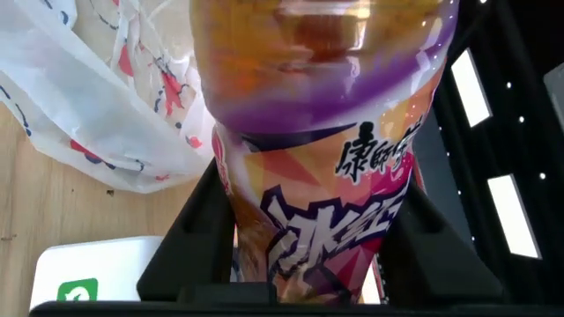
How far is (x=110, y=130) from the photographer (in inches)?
6.40

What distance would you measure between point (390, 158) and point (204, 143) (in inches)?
9.51

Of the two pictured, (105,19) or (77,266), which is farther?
(105,19)

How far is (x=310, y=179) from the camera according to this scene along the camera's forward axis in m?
0.069

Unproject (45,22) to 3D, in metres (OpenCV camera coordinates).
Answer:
(-0.101, -0.060, 0.125)

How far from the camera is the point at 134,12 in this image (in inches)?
10.30

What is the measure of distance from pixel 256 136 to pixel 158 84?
0.249 meters

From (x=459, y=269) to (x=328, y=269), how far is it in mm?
35

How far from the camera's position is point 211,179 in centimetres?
9.9

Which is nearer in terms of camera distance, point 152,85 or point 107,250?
point 107,250

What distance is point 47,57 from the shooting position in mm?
129

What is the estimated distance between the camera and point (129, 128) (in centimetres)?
17.2

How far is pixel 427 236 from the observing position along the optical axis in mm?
78

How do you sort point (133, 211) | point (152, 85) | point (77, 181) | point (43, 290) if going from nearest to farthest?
point (43, 290)
point (77, 181)
point (133, 211)
point (152, 85)

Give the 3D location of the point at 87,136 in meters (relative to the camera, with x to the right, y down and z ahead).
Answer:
(-0.101, -0.013, 0.152)

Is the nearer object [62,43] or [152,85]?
[62,43]

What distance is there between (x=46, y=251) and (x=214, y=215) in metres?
0.105

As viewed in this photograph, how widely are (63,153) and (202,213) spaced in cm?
10.9

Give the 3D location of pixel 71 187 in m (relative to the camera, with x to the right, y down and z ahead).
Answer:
(-0.117, 0.015, 0.162)

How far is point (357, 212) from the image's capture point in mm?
76

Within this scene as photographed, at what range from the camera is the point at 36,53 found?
0.413ft

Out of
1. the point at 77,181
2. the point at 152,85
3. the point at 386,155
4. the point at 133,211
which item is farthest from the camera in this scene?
the point at 152,85

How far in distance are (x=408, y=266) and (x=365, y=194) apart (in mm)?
23
